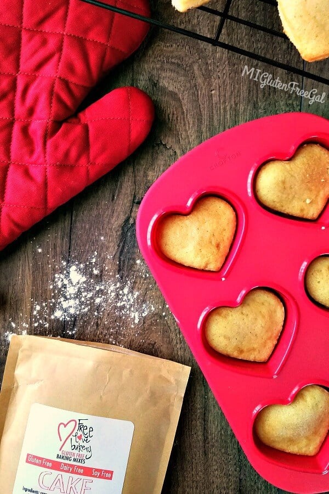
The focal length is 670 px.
- the heart-shaped cake at pixel (199, 234) aperture needed (centimeters): 6
- real distance the golden brown cake at pixel (247, 326) to the heart-shaped cake at pixel (199, 234) (centimeters): 8
- the golden brown cake at pixel (247, 326) real width (centimeters): 6
- the heart-shaped cake at pixel (199, 234) depth (from camera) (centimeters): 52
